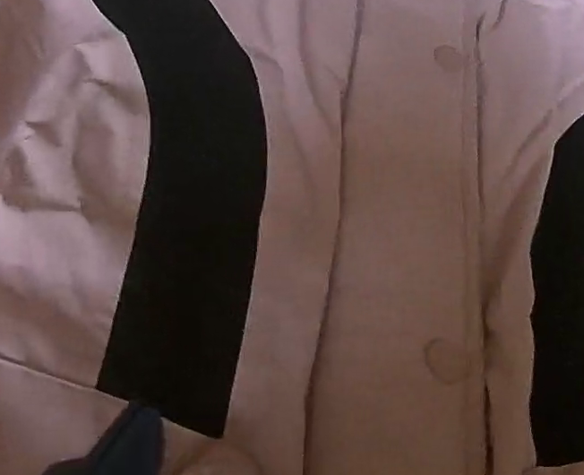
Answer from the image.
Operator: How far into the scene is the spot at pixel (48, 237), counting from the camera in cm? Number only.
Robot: 16.9
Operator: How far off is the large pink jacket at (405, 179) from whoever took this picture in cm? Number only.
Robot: 22.0
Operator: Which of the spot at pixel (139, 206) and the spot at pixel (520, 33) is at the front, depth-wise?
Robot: spot at pixel (139, 206)
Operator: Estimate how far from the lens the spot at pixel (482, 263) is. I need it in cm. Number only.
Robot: 21.3
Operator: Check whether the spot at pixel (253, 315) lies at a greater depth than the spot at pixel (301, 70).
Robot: No.
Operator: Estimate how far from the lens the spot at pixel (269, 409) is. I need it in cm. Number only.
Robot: 16.4
